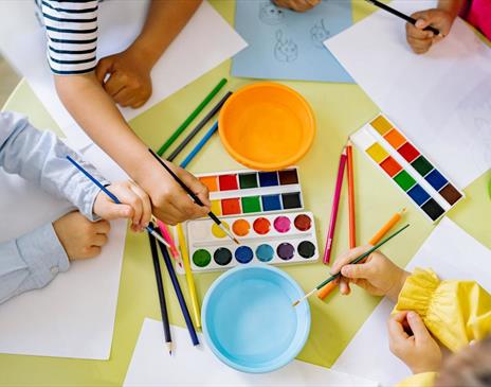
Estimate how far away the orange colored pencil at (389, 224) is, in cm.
83.0
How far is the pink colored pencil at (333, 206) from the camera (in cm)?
83.7
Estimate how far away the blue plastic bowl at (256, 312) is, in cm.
76.4
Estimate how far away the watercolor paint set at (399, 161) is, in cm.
85.5
